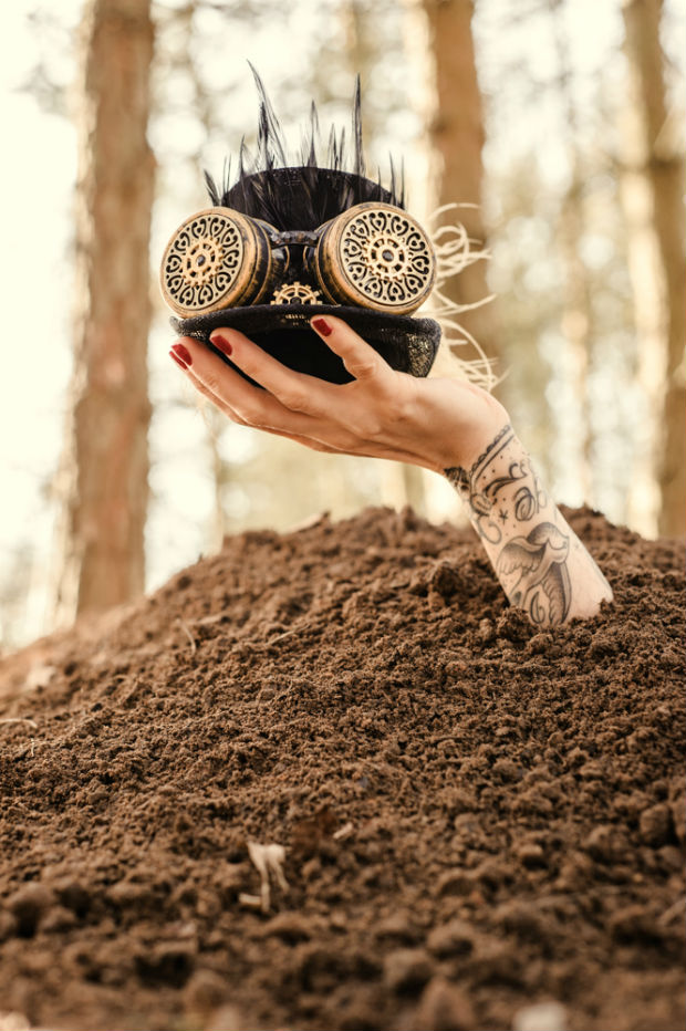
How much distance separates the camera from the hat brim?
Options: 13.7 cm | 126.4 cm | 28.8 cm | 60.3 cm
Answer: 60.3 cm
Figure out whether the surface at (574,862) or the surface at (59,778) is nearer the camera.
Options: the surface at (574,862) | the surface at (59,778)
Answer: the surface at (574,862)
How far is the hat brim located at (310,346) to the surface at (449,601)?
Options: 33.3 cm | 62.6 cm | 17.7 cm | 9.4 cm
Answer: 17.7 cm
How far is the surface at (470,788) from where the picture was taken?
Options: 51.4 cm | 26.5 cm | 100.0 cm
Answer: 51.4 cm
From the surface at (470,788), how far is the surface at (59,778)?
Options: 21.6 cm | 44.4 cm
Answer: 21.6 cm
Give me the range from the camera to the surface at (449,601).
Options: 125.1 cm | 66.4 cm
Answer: 66.4 cm
